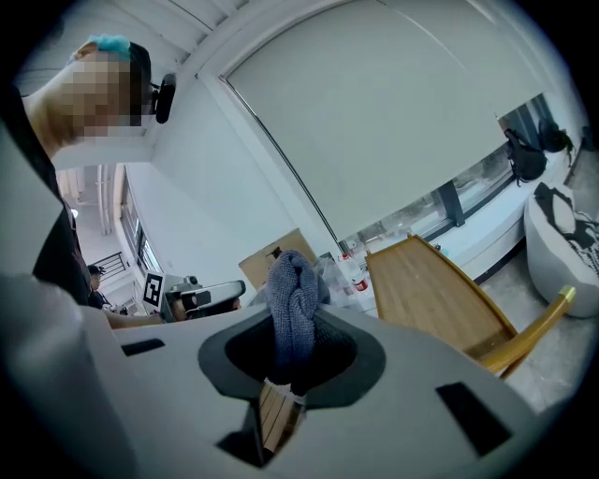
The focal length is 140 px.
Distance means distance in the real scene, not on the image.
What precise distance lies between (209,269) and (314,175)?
1.314 meters

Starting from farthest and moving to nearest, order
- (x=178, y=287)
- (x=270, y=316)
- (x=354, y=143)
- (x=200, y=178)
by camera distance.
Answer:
(x=200, y=178) > (x=354, y=143) > (x=178, y=287) > (x=270, y=316)

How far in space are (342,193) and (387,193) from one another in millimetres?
298

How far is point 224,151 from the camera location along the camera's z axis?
86.7cm

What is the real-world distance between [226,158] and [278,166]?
0.431 meters

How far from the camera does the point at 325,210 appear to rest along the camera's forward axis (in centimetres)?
95.7

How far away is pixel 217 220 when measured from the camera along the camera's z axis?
3.463 feet

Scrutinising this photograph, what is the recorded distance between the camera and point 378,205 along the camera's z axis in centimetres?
82.6

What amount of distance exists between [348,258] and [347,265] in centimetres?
4.2

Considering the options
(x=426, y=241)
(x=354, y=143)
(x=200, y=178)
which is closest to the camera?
(x=426, y=241)

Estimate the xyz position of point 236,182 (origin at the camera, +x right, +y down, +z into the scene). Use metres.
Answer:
(-0.412, -0.359, 0.903)

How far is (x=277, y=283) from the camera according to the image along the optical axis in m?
0.080

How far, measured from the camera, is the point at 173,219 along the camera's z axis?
4.248ft

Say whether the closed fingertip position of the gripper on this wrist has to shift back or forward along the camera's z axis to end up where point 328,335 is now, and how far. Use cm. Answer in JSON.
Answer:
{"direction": "back", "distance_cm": 4.0}

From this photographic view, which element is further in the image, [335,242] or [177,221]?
[177,221]

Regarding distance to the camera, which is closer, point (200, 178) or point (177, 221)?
point (200, 178)

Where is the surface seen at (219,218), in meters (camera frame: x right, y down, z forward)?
(-0.608, -0.130, 1.042)

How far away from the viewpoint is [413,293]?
354 mm

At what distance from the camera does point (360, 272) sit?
829mm

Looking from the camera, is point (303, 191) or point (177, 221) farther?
point (177, 221)

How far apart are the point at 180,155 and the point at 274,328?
5.476 ft

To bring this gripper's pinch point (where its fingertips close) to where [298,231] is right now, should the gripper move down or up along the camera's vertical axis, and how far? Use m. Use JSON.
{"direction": "up", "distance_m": 0.072}

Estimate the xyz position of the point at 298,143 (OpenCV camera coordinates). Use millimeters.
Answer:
(16, -635, 884)

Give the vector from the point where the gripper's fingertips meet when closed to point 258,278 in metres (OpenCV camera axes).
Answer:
(-0.282, 0.287, 0.947)

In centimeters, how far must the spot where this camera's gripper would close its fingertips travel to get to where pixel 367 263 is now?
66.9

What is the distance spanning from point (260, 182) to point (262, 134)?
15.99 inches

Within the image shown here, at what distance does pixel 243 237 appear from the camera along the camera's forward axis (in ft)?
3.289
